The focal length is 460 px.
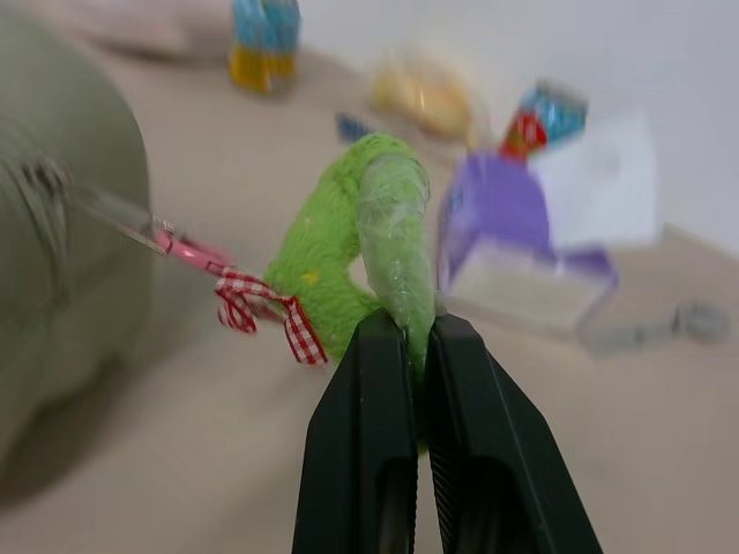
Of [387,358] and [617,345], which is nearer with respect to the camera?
[387,358]

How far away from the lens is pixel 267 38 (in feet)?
1.370

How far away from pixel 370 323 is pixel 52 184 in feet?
0.327

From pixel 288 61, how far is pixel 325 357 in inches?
16.03

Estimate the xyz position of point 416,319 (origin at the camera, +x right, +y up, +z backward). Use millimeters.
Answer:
(9, -8, -84)

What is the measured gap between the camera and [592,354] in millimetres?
300

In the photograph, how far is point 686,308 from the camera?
0.363 m

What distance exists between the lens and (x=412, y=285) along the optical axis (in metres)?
0.087

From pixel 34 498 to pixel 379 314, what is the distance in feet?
0.538

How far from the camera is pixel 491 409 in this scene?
0.215ft

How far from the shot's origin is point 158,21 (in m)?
0.410

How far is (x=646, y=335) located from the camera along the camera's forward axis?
0.327m

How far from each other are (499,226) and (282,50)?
288mm

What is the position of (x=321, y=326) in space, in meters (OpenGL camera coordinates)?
(-0.011, -0.012, -0.113)

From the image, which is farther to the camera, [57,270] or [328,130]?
[328,130]

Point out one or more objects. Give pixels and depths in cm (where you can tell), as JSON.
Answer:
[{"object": "green plush keychain", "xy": [359, 231]}, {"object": "red checked ribbon", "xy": [271, 301], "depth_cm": 12.6}]

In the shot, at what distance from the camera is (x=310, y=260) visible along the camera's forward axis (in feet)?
0.384

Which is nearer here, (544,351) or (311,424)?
(311,424)
